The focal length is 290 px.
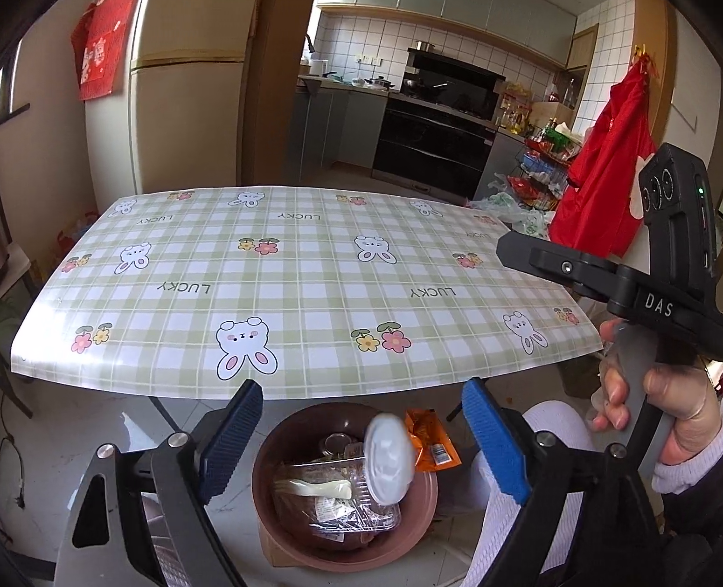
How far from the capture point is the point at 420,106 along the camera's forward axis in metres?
1.894

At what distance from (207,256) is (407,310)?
0.357m

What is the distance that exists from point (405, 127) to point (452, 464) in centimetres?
234.0

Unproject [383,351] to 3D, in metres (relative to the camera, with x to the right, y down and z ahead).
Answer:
(0.029, 0.076, 0.374)

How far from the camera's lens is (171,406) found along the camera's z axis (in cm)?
66.5

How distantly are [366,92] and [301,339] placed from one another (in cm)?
230.0

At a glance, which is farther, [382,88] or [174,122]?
[382,88]

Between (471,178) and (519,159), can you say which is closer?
(519,159)

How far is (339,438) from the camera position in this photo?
44.7cm

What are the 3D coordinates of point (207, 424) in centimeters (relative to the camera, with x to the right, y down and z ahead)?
(-5.3, 4.4, 8.1)

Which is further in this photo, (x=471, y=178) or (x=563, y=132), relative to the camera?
(x=471, y=178)

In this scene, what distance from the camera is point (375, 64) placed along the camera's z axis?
2155 mm

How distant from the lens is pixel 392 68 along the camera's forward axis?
2146 millimetres

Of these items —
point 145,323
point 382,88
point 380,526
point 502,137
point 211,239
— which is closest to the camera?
point 380,526

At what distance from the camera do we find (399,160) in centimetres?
223.5

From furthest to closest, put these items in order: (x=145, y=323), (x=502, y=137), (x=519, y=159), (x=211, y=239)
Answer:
(x=502, y=137), (x=519, y=159), (x=211, y=239), (x=145, y=323)

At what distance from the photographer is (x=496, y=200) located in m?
1.586

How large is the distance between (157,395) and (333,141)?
2260 mm

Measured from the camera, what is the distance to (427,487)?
339 mm

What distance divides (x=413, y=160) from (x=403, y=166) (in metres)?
0.098

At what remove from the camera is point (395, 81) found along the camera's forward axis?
7.308ft

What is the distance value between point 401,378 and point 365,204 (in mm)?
505

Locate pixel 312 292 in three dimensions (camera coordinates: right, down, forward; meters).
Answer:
(-0.074, -0.002, 0.434)
